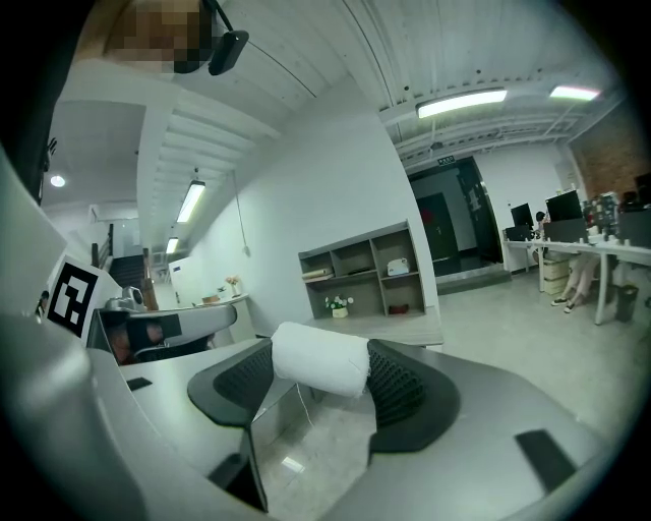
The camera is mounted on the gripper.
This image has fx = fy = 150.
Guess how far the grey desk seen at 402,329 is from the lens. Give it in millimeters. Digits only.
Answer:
736
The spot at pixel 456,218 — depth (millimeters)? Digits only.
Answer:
2859
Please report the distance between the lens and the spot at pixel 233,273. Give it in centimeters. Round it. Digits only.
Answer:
209
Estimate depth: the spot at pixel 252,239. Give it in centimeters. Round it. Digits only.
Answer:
175
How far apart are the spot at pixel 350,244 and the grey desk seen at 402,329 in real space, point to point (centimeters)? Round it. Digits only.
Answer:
62
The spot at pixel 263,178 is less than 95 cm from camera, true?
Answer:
no
